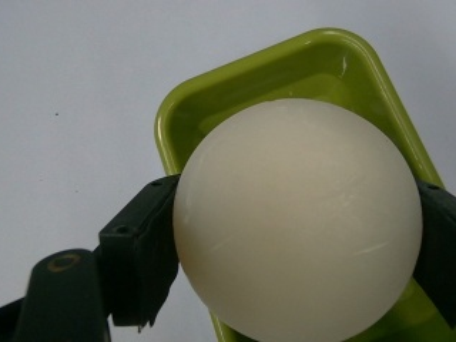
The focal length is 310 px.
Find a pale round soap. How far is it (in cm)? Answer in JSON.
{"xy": [298, 208], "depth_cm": 7.2}
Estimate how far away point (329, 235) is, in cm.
7.2
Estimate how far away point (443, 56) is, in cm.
14.8
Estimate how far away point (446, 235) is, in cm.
7.3
